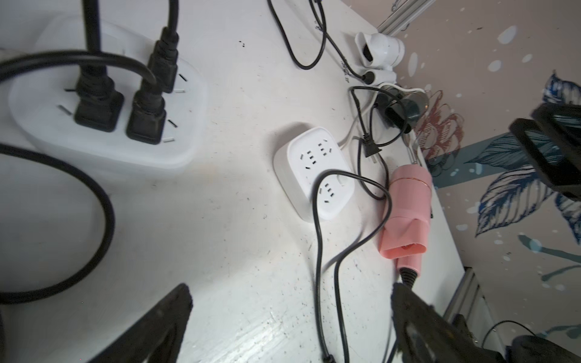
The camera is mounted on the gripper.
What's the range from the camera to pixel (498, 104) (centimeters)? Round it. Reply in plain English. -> The estimated depth of pixel (498, 104) from the camera is 49 centimeters.
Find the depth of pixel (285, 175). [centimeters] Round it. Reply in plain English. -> The range from the camera to pixel (285, 175) is 22 centimeters.
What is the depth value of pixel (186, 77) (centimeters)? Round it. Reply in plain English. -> The estimated depth of pixel (186, 77) from the camera is 17 centimeters.
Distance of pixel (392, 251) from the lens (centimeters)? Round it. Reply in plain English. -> From the viewpoint of this photo, pixel (392, 251) is 31 centimeters away.
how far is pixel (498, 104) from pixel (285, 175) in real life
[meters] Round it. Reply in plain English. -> Measured point to point, pixel (285, 175) and pixel (498, 104) are 0.60 meters apart.
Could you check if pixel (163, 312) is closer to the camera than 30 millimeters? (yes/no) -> No
